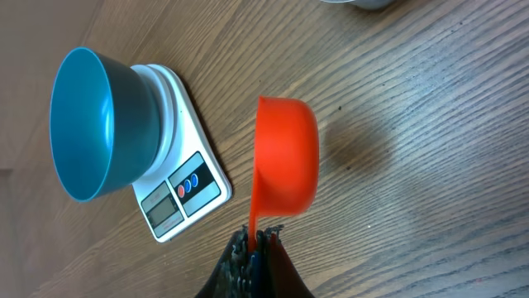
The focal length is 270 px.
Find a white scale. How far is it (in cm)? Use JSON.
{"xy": [183, 187], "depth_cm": 31.8}
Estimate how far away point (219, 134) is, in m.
0.31
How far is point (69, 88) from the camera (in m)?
0.33
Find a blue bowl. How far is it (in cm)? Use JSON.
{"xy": [103, 108], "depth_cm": 36.3}
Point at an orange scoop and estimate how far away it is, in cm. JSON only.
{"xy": [287, 148], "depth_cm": 12.0}
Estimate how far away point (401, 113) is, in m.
0.20
